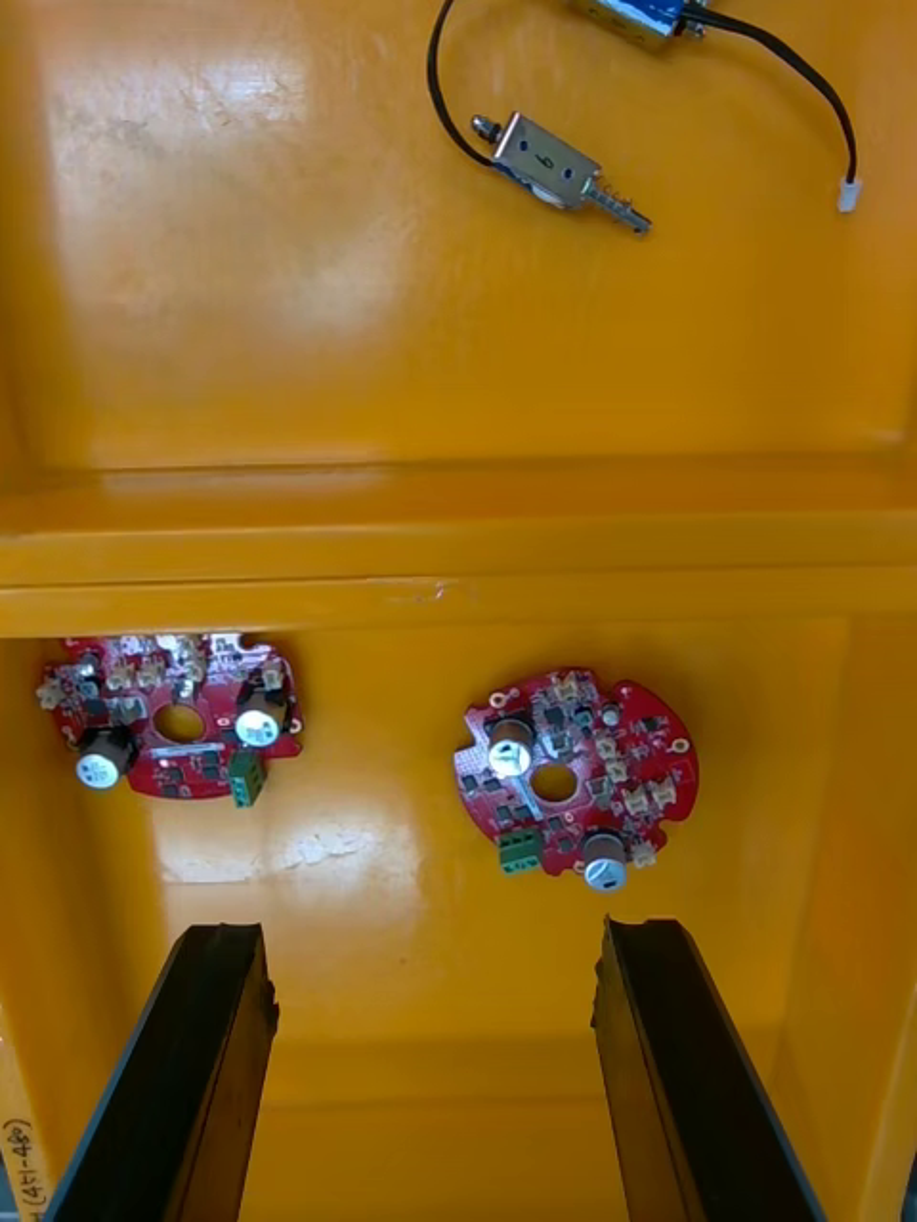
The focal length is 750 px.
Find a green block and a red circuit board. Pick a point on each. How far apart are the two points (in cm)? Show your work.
Green block: pixel (514, 850), depth: about 29.5 cm
Red circuit board: pixel (629, 760), depth: about 28.0 cm
Gap across the image: about 5.7 cm
Depth gap = 29.5 - 28.0 = 1.5 cm
Distance = sqrt(gap across the image^2 + depth gap^2) = sqrt(5.7^2 + 1.5^2) = 5.9 cm
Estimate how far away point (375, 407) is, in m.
0.251
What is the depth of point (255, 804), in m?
0.300
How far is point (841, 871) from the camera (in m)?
0.290
